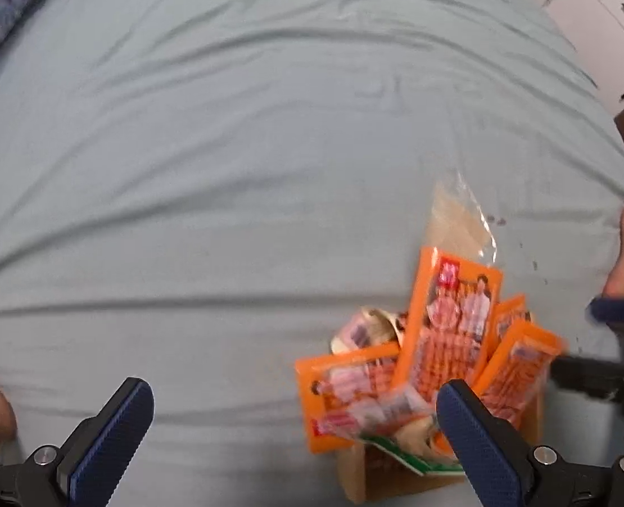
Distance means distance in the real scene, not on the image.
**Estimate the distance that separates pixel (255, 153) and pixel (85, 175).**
About 17.5 centimeters.

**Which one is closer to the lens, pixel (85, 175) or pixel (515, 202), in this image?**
Pixel (85, 175).

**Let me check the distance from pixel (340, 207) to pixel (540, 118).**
About 36.5 centimeters.

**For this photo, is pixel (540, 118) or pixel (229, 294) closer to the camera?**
Pixel (229, 294).

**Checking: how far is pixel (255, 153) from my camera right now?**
About 31.5 centimeters.

